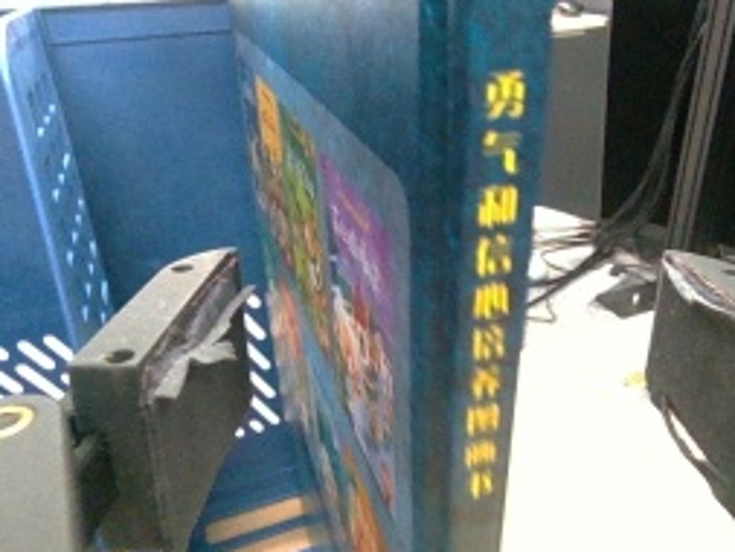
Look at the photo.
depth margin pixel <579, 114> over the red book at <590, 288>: not in view
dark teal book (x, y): <489, 216>
